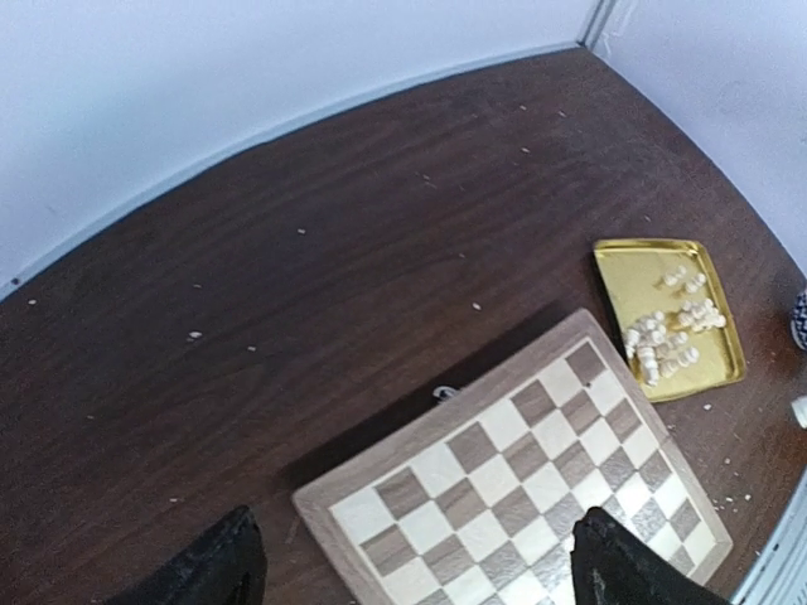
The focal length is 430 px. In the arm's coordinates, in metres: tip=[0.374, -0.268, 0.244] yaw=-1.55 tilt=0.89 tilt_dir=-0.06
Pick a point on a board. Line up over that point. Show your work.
Board: at (458, 511)
Going straight down, the gripper lands at: (388, 518)
Error right in the image: about 0.050 m
Error up in the image: about 0.006 m
Image right, in the arm's axes = (cos(yaw), sin(yaw)) = (cos(-1.55), sin(-1.55)) = (0.021, -1.000)
Image up, in the arm's axes = (-sin(yaw), cos(yaw)) = (1.000, 0.021)
Move = error right * image right + error up * image up = 0.050 * (0.021, -1.000) + 0.006 * (1.000, 0.021) = (0.007, -0.050) m
Target = tip + move = (0.374, -0.268) + (0.007, -0.050) = (0.381, -0.318) m
Length of the move = sqrt(0.007^2 + (-0.050)^2) = 0.050 m
Lined up to begin with (within 0.02 m)? 0.050 >= 0.02, so no
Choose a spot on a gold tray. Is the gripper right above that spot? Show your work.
Gold tray: at (634, 265)
Going straight down, the gripper lands at: (388, 518)
Error right in the image: about 0.261 m
Error up in the image: about 0.246 m
Image right, in the arm's axes = (cos(yaw), sin(yaw)) = (cos(-1.55), sin(-1.55)) = (0.021, -1.000)
Image up, in the arm's axes = (-sin(yaw), cos(yaw)) = (1.000, 0.021)
Move = error right * image right + error up * image up = 0.261 * (0.021, -1.000) + 0.246 * (1.000, 0.021) = (0.251, -0.256) m
Target = tip + move = (0.374, -0.268) + (0.251, -0.256) = (0.625, -0.524) m
Length of the move = sqrt(0.251^2 + (-0.256)^2) = 0.359 m
Lined up (within 0.02 m)? 0.359 >= 0.02, so no
